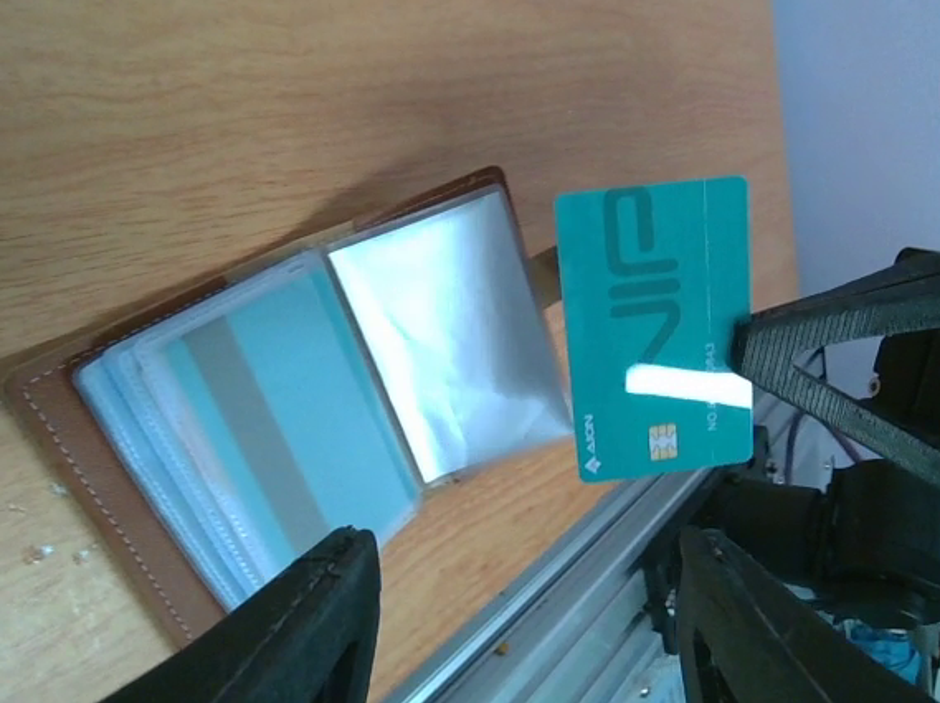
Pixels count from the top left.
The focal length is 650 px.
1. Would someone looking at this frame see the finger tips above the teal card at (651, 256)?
No.
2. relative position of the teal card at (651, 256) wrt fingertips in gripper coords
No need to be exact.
It needs 3 cm to the right, 1 cm up and 10 cm forward.
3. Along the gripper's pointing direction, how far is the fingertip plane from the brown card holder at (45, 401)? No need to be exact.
The brown card holder at (45, 401): 5 cm.
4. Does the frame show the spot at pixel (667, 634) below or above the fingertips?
In the frame, the spot at pixel (667, 634) is below the fingertips.
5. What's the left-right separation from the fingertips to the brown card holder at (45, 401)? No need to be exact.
11 cm to the left.
